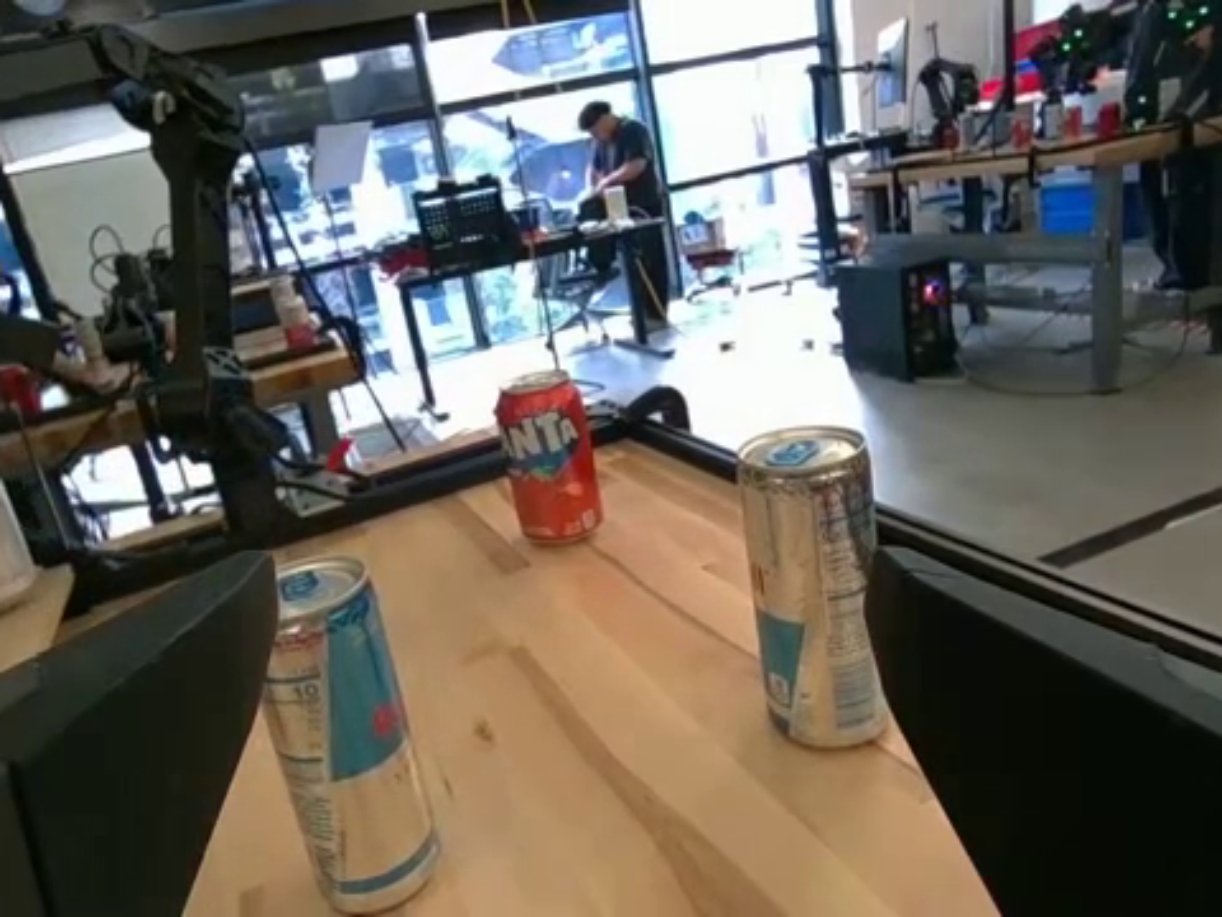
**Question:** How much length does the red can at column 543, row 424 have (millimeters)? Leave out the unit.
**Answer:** 126

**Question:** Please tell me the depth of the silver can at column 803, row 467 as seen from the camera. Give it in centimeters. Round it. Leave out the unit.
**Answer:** 33

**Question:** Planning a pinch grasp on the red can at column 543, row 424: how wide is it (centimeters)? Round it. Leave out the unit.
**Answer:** 6

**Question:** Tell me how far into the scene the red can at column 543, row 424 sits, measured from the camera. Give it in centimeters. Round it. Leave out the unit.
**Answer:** 60

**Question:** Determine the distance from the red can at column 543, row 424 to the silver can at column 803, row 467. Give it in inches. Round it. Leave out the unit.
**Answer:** 11

